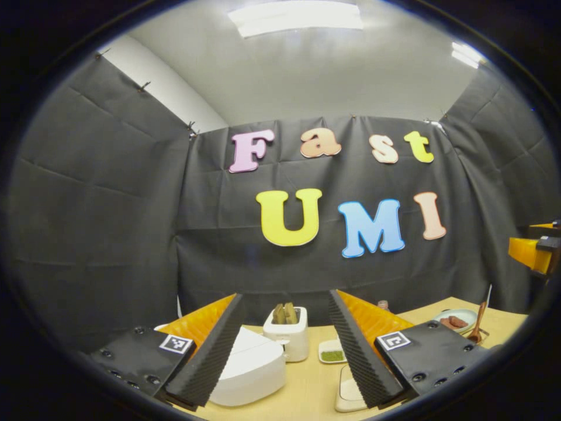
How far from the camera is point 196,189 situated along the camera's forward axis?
1131 millimetres

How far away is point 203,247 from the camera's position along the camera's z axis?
99.4 centimetres

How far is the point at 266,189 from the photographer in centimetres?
103.2

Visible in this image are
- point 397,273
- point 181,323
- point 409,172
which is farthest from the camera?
point 409,172

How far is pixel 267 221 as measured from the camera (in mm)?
966

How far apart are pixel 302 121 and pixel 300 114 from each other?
5.577 feet

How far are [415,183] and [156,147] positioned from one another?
1.582 m

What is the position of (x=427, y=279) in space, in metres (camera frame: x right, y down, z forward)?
(0.733, 0.387, 0.655)

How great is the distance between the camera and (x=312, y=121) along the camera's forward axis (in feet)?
3.662

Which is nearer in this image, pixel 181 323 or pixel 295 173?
pixel 181 323

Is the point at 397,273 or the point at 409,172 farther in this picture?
the point at 409,172

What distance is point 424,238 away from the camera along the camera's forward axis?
734 mm

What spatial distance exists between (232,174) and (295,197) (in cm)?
44.3

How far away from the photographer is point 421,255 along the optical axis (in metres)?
0.711

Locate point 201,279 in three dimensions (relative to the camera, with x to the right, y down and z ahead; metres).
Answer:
(-0.457, 0.450, 0.937)

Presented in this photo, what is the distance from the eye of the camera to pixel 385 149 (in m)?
0.927

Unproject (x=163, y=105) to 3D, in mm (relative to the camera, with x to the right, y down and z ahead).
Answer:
(-850, -865, 946)

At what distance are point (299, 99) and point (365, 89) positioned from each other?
3.138 feet

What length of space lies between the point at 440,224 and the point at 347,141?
0.768 meters

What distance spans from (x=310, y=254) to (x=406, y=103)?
8.758ft

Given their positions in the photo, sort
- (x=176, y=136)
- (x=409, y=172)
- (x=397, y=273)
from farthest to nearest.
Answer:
(x=176, y=136), (x=409, y=172), (x=397, y=273)

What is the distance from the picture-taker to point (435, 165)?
2.655ft
